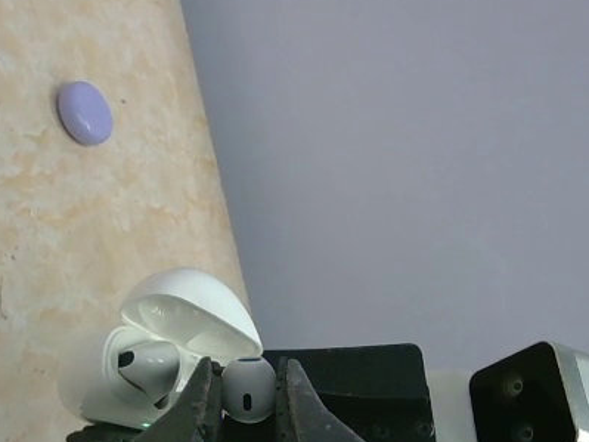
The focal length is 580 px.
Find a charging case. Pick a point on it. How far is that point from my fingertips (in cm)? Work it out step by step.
Where the fingertips would meet: pixel (251, 372), depth ≈ 14.9 cm
Charging case: pixel (183, 308), depth ≈ 14.7 cm
Forward = object depth − fingertip depth = 14.7 − 14.9 = -0.2 cm
Right of the fingertips ≈ -1.7 cm
Down from the fingertips ≈ -1.7 cm
Total distance = √(forward² + right² + down²) = √((-0.2)² + (-1.7)² + (-1.7)²) = 2.4 cm
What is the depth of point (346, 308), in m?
0.68
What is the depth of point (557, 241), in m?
0.59
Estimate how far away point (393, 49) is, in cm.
63.9
